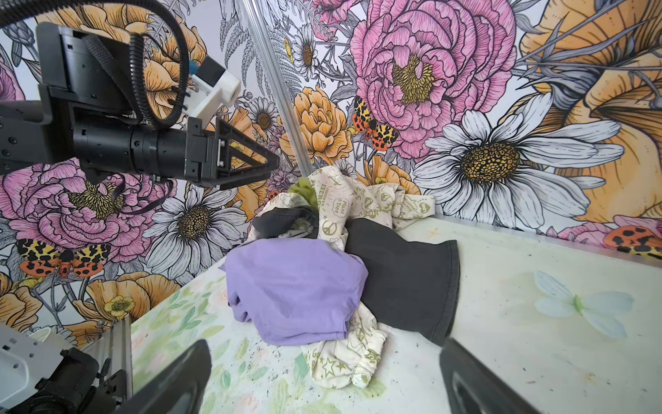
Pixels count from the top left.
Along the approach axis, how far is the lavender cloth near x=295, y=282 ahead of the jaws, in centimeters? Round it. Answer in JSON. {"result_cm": 28}
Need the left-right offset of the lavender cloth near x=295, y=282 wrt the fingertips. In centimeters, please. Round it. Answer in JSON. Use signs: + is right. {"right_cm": -5}
